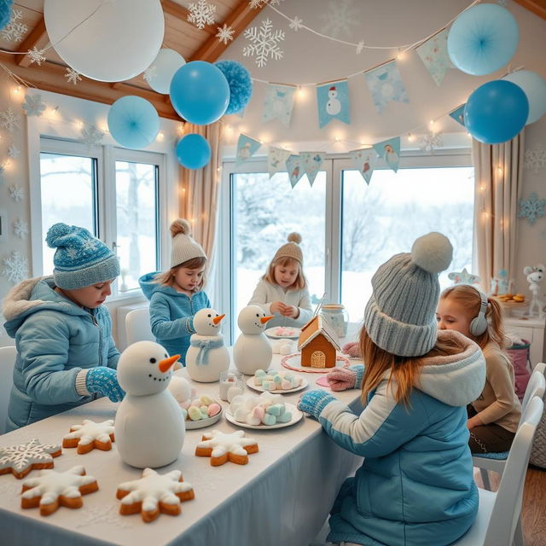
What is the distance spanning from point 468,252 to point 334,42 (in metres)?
1.90

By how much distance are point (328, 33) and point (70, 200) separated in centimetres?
232

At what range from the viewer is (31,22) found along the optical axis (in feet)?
11.2

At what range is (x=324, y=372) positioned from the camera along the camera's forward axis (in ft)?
7.25

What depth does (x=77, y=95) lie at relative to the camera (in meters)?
3.90

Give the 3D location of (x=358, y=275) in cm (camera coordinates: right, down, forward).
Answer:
(70, 2, 466)

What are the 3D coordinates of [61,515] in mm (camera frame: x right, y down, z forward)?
(-431, 496, 1166)

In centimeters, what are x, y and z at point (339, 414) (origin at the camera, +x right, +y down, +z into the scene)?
(19, 40, 162)

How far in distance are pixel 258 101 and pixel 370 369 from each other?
356 centimetres

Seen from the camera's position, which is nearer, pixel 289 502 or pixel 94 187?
pixel 289 502

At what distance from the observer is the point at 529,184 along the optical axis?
12.7 feet

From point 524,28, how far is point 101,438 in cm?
372

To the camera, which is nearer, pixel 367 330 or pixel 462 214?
pixel 367 330

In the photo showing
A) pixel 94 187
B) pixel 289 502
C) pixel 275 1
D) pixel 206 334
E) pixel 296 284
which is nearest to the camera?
pixel 289 502

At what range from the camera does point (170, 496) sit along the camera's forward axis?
1177 millimetres

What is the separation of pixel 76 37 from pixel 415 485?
6.99ft

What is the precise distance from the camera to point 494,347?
2.22 meters

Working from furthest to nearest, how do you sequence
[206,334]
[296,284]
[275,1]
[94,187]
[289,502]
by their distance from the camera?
[94,187] > [296,284] > [275,1] > [206,334] > [289,502]

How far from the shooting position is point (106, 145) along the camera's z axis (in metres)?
4.18

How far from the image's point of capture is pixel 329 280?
4676 millimetres

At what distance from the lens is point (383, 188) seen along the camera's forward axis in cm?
448

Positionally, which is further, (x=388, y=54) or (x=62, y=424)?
(x=388, y=54)

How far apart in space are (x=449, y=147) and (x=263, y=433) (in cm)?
317
